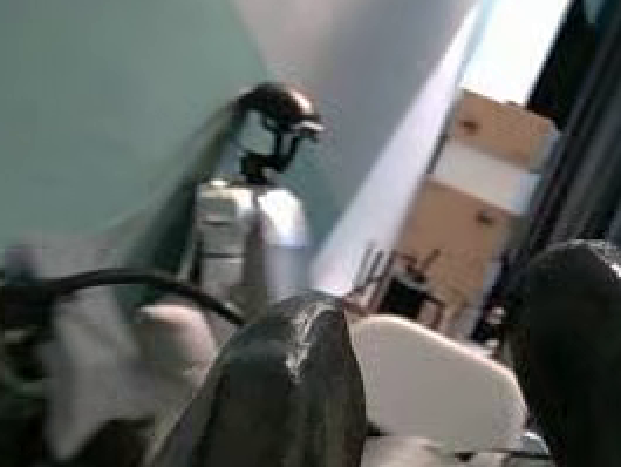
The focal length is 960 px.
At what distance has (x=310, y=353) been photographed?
0.083 m

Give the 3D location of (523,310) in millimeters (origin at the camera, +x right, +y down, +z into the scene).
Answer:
(23, 8, 101)

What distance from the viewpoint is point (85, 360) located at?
0.312 meters

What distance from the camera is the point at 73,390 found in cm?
30.8

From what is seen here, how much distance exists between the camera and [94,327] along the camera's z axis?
1.060 ft

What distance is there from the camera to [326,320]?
94 mm

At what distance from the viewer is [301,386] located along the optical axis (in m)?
0.077

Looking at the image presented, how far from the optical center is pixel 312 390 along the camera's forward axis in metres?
0.078

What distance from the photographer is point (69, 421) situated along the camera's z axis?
30.8 cm

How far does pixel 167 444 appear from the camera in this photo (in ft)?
0.246
